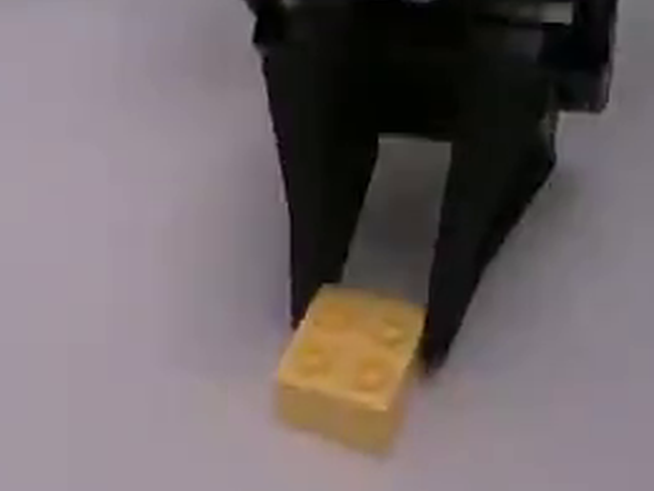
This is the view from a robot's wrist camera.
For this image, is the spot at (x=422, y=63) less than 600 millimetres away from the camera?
Yes
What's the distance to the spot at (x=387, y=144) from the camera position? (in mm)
354 millimetres
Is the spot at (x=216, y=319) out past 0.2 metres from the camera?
Yes
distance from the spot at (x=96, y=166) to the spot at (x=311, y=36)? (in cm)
11.7 centimetres
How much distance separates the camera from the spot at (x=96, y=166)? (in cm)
34.8 centimetres
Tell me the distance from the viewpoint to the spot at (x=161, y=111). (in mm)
370 millimetres
